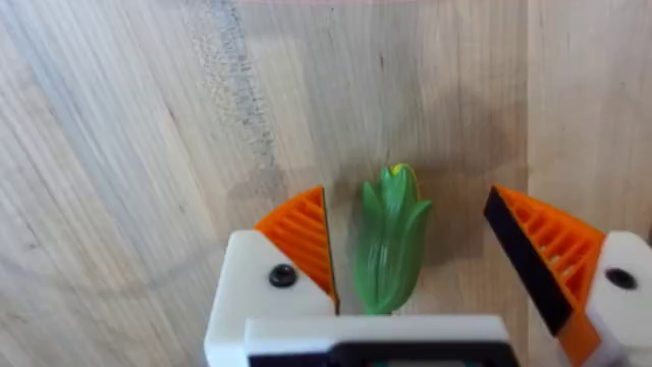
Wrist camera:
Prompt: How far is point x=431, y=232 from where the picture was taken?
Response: 226 mm

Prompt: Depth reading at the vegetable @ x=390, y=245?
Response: 189 mm

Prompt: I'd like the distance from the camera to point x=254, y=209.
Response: 201 mm

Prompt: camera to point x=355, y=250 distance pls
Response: 221 mm

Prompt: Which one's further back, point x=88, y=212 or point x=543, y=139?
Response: point x=543, y=139

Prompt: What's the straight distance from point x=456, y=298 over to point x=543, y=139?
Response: 115 mm

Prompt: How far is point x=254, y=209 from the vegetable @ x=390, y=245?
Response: 75 mm

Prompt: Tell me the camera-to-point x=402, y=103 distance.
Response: 193 mm

